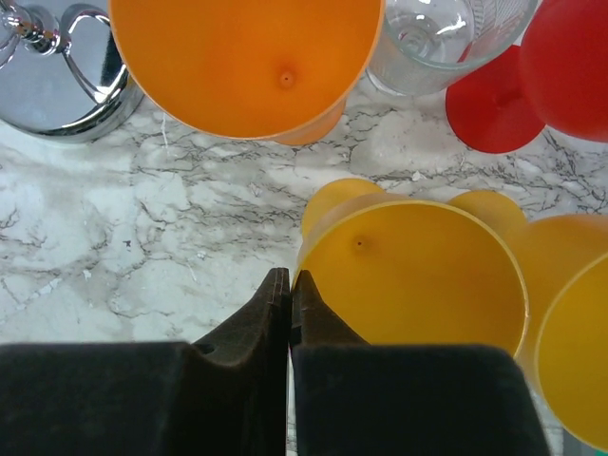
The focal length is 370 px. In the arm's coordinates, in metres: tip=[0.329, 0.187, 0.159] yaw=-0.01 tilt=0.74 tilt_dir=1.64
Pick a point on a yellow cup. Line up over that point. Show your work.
Yellow cup: pixel (418, 275)
Spot straight below the gripper: (312, 232)
Error right in the picture ≈ 0.057 m
Error up in the picture ≈ -0.006 m
Picture right, in the arm's axes = (cos(yaw), sin(yaw)) = (cos(-0.01), sin(-0.01)) = (1.000, -0.010)
Picture up, in the arm's axes = (-sin(yaw), cos(yaw)) = (0.010, 1.000)
Move = error right * picture right + error up * picture up = 0.057 * (1.000, -0.010) + (-0.006) * (0.010, 1.000) = (0.057, -0.007) m
Goal = tip + move = (0.329, 0.187) + (0.057, -0.007) = (0.386, 0.180) m
Distance to move = sqrt(0.057^2 + (-0.007)^2) = 0.057 m
Lined up before the move (within 0.02 m)? 0.057 >= 0.02, so no
